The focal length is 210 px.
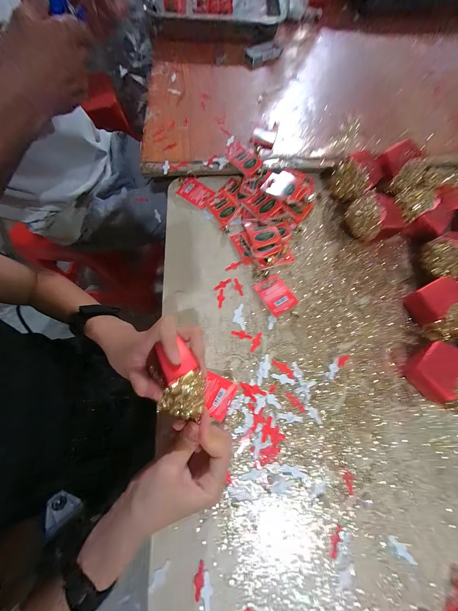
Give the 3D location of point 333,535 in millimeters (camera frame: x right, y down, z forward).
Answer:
(116, 257, 232)

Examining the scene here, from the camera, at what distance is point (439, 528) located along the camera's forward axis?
234 millimetres

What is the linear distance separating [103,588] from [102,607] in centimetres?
101.8

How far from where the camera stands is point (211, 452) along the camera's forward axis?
20.3cm

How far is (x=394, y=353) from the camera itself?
29.5cm

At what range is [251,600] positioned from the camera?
0.216 meters

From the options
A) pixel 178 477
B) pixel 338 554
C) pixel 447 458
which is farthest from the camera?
pixel 447 458

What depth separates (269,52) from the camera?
0.520 m

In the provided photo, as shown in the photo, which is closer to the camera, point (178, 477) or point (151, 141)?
point (178, 477)

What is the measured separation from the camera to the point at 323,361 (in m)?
0.288

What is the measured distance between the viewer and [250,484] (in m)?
0.246

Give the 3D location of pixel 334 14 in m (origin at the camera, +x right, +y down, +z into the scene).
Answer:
(0.326, -0.897, 0.641)

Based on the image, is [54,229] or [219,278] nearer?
[219,278]

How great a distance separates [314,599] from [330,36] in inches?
44.34

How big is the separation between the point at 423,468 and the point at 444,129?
60.5 centimetres

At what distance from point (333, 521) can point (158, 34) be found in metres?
1.132

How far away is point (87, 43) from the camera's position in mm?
327

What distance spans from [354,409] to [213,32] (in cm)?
92.6

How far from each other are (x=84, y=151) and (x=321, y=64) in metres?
0.624

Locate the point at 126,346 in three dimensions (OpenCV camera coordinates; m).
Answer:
(-0.115, 0.046, 0.234)

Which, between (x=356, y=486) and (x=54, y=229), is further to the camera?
(x=54, y=229)

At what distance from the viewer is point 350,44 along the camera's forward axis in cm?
53.0

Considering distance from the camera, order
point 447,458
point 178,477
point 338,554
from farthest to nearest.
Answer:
point 447,458, point 338,554, point 178,477
